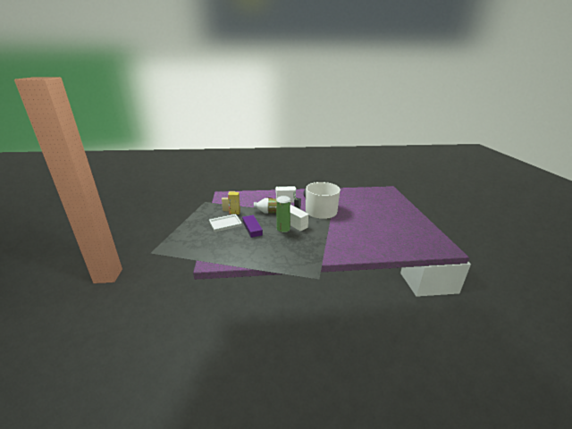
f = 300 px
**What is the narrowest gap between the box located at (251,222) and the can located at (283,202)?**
62 mm

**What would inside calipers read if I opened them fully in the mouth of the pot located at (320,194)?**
137 mm

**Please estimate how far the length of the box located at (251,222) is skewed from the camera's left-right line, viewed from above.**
69°

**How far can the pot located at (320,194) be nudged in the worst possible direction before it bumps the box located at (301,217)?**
77 mm

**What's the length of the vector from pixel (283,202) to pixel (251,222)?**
165 mm

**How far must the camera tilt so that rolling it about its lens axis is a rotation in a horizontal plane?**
62°

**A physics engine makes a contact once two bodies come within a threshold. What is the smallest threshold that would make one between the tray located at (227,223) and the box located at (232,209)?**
21 mm

